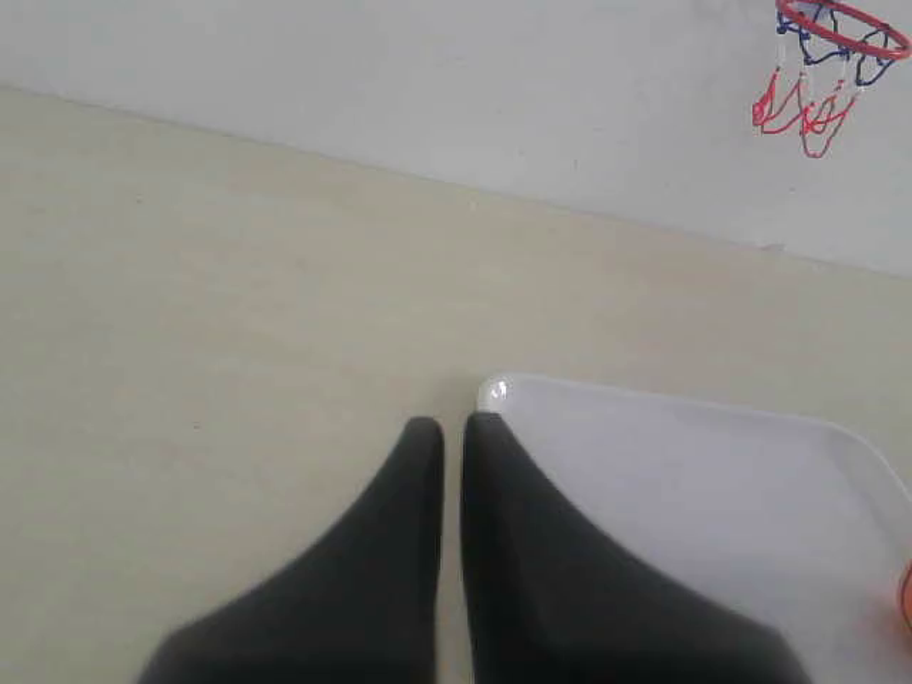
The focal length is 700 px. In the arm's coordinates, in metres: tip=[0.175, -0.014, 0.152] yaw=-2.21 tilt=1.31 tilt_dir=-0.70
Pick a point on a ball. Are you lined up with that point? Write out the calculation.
Ball: at (907, 599)
Where the gripper would land if it went straight down: below the image
Offset right in the image ≈ 0.268 m
Offset up in the image ≈ 0.119 m
Image right, in the arm's axes = (cos(yaw), sin(yaw)) = (cos(-2.21), sin(-2.21)) = (-0.597, -0.803)
Image up, in the arm's axes = (-sin(yaw), cos(yaw)) = (0.803, -0.597)
Move = offset right × image right + offset up × image up = 0.268 × (-0.597, -0.803) + 0.119 × (0.803, -0.597) = (-0.064, -0.286) m
New position = tip + move = (0.175, -0.014) + (-0.064, -0.286) = (0.111, -0.300) m
Length of the move = √((-0.064)² + (-0.286)²) = 0.293 m
Lined up (within 0.02 m)? 0.293 ≥ 0.02, so no
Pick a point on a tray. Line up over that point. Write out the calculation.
Tray: at (686, 472)
Where the gripper would land if it went straight down: below the image
Offset right in the image ≈ 0.180 m
Offset up in the image ≈ 0.196 m
Image right, in the arm's axes = (cos(yaw), sin(yaw)) = (cos(-2.21), sin(-2.21)) = (-0.597, -0.803)
Image up, in the arm's axes = (-sin(yaw), cos(yaw)) = (0.803, -0.597)
Move = offset right × image right + offset up × image up = 0.180 × (-0.597, -0.803) + 0.196 × (0.803, -0.597) = (0.050, -0.262) m
New position = tip + move = (0.175, -0.014) + (0.050, -0.262) = (0.225, -0.276) m
Length of the move = √(0.050² + (-0.262)²) = 0.267 m
Already lined up (within 0.02 m)? 0.267 ≥ 0.02, so no
